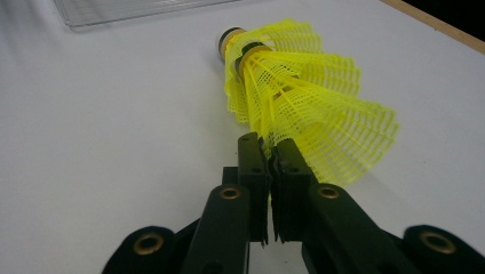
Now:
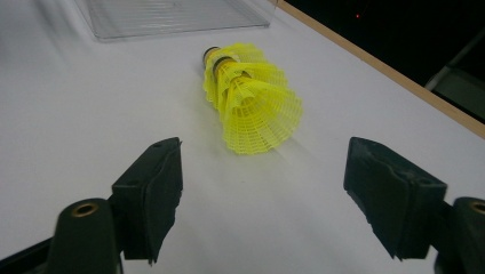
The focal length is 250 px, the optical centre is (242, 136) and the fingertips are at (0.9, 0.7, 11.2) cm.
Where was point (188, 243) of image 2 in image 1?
out of view
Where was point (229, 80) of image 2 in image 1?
[265, 81]
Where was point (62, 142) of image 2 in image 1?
out of view
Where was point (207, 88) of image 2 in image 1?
[228, 90]
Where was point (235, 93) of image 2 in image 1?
[279, 105]
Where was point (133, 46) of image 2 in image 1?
[119, 34]
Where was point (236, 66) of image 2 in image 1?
[274, 58]
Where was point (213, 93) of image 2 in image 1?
[236, 97]
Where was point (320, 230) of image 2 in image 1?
out of view
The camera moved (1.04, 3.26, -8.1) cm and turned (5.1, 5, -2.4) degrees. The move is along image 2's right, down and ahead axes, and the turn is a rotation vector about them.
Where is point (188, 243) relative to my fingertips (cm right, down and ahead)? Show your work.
Match in image 1: out of view, so can't triangulate
Depth ≈ 14.9 cm
Right of the camera = (x - centre x) * depth / focal length = (188 - 242) * 14.9 / 250 = -3.2 cm
Down from the camera = (y - centre y) * depth / focal length = (243 - 136) * 14.9 / 250 = 6.4 cm
From the fingertips = (right, down, depth) - fingertips = (-3.2, 6.4, 14.9) - (0.9, 0.7, 11.2) = (-4.1, 5.7, 3.7) cm
Between the fingers? no
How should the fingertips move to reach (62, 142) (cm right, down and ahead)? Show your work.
Match in image 1: out of view, so can't triangulate
Depth ≈ 17.6 cm
Right of the camera = (x - centre x) * depth / focal length = (62 - 242) * 17.6 / 250 = -12.7 cm
Down from the camera = (y - centre y) * depth / focal length = (142 - 136) * 17.6 / 250 = 0.4 cm
From the fingertips = (right, down, depth) - fingertips = (-12.7, 0.4, 17.6) - (0.9, 0.7, 11.2) = (-13.6, -0.3, 6.4) cm
Between the fingers? no
